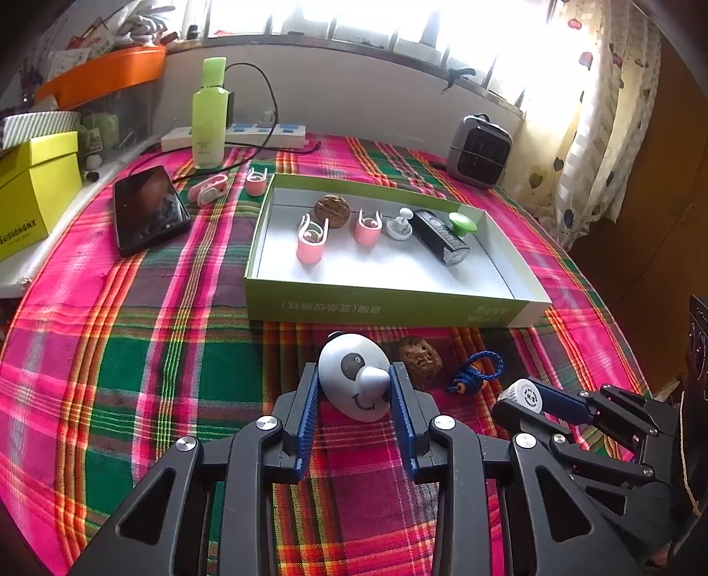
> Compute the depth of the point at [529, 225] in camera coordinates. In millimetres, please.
413
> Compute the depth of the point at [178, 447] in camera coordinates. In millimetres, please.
60
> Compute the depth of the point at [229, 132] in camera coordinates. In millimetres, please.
344
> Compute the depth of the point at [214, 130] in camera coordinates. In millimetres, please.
260
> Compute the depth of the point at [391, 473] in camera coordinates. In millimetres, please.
119
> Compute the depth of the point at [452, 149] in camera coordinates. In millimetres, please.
423
